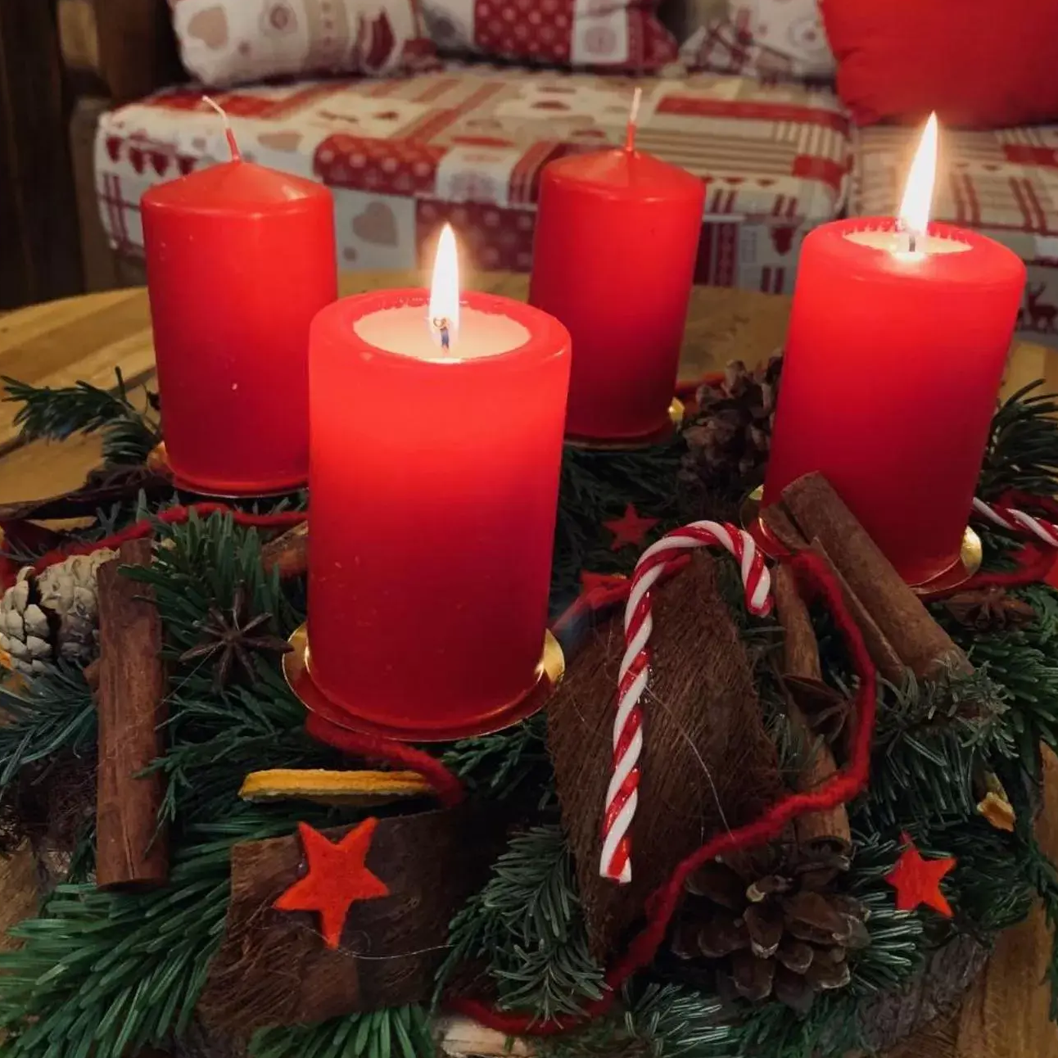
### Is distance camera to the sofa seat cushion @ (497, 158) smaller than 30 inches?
no

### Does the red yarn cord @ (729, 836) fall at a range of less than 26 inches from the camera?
yes

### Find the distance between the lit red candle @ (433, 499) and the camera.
roughly 16.1 inches

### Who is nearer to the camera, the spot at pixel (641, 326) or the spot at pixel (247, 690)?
the spot at pixel (247, 690)

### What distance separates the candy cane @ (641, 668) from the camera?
roughly 15.7 inches

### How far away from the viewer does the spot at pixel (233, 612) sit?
roughly 18.1 inches

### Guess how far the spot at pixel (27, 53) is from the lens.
roughly 58.4 inches

